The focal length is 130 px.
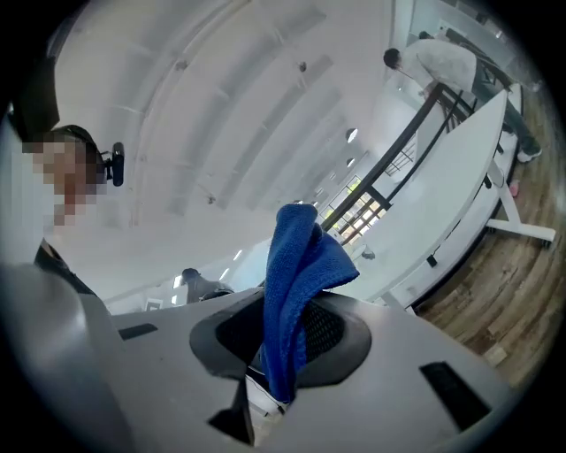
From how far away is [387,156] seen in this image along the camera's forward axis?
2.528ft

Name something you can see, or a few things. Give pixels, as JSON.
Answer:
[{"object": "blue cloth", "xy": [301, 256]}]
